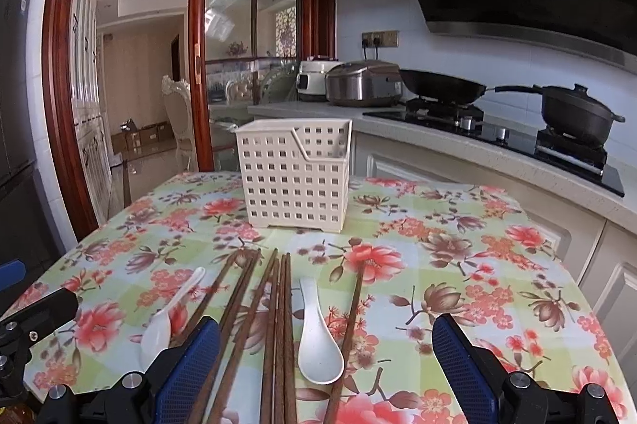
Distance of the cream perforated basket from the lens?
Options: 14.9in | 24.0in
14.9in
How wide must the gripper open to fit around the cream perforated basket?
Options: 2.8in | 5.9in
5.9in
